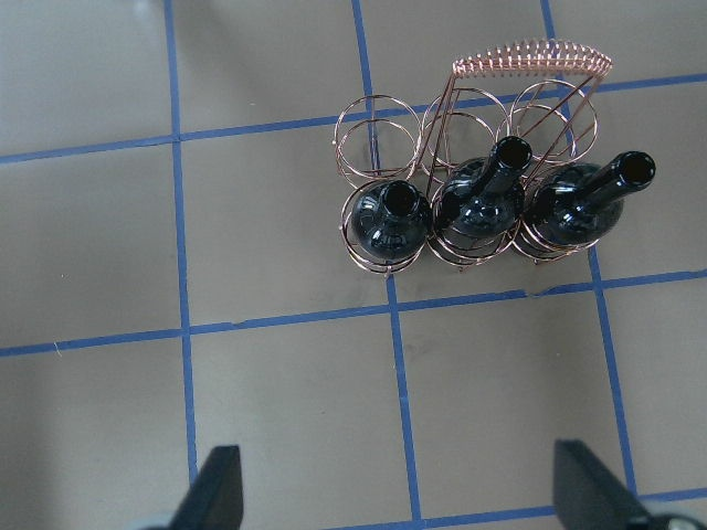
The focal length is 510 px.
From where the camera stands, is the surface at column 6, row 55 or the surface at column 551, row 184 closer?
[A] the surface at column 551, row 184 [B] the surface at column 6, row 55
A
Give the depth of the surface at column 484, row 147 relative to the camera.
[A] 62.0 cm [B] 121.4 cm
A
Measure the surface at column 551, row 184 to the surface at column 458, row 314, straight line.
[A] 38.8 cm [B] 19.7 cm
B
Depth of the surface at column 367, row 19 from the viewer?
[A] 64.9 cm [B] 116.4 cm [C] 36.1 cm [D] 20.1 cm
A
Estimate how far from the lens the surface at column 32, row 377 is.
[A] 288.6 cm [B] 131.5 cm [C] 633.7 cm [D] 59.9 cm
D
Guess how far the surface at column 482, row 86 is from the lens.
[A] 63.2 cm [B] 33.3 cm
A
